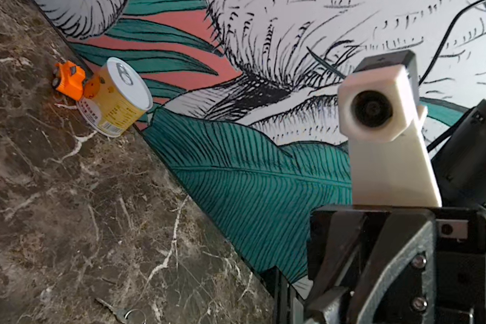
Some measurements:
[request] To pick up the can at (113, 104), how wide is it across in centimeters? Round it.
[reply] Approx. 9 cm
